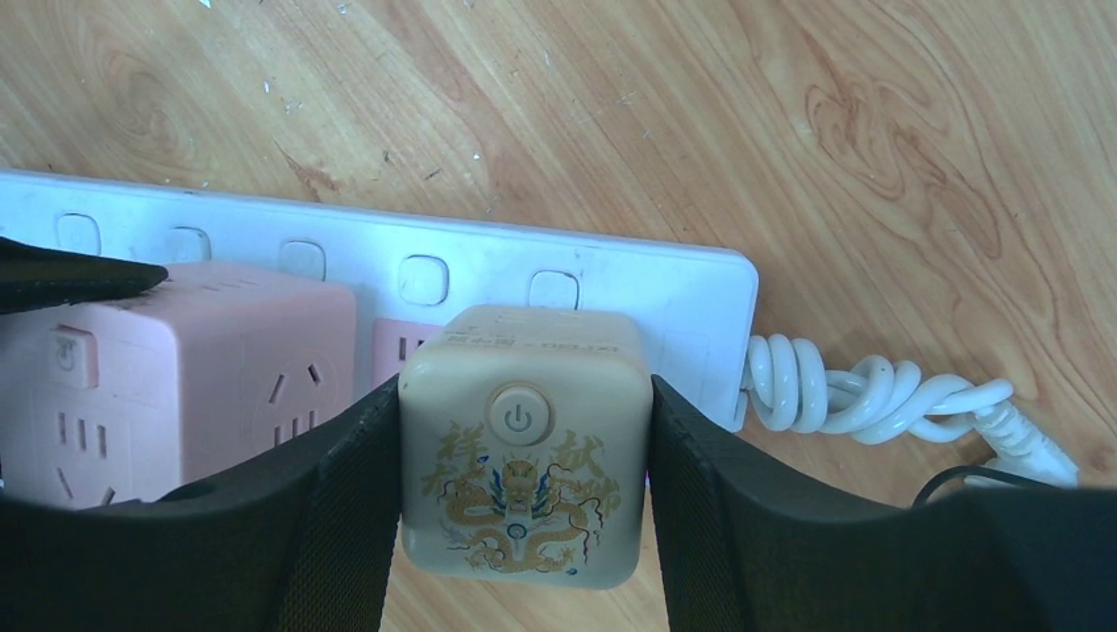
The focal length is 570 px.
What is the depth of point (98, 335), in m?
0.120
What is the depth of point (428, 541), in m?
0.129
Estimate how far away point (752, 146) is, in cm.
18.7
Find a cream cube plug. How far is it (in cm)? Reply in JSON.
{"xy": [523, 436], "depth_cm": 12.1}
